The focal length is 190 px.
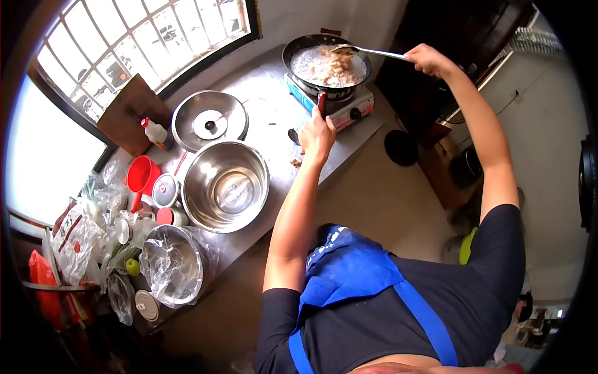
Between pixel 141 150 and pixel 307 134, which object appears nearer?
pixel 307 134

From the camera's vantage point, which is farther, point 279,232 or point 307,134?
point 307,134

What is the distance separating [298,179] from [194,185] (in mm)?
433

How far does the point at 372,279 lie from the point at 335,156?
585mm

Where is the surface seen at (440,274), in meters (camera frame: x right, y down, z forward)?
(0.201, 0.132, 0.199)

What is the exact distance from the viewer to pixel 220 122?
2.730 ft

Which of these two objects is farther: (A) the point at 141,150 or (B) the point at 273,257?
(A) the point at 141,150

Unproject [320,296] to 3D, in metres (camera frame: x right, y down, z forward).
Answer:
(0.032, 0.181, 0.270)

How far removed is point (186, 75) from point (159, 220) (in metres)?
0.71

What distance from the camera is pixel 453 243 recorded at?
1246 mm

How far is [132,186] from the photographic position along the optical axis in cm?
65.6

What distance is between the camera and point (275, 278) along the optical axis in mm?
340

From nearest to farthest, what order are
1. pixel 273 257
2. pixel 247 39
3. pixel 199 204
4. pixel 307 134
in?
pixel 273 257 → pixel 307 134 → pixel 199 204 → pixel 247 39

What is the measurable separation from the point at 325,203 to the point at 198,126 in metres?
1.22

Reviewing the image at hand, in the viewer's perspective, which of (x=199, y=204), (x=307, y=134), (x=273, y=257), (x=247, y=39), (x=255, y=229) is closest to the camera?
(x=273, y=257)

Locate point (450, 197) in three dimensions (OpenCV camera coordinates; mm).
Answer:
(1527, 145, 1521)

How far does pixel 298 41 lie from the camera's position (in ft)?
2.22

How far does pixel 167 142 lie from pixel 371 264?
0.99m

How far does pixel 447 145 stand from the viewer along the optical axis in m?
1.38

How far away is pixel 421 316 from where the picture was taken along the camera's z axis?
15.2 cm

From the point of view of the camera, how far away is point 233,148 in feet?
2.25

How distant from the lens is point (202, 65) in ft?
2.46

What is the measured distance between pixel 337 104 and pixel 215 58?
67.5cm
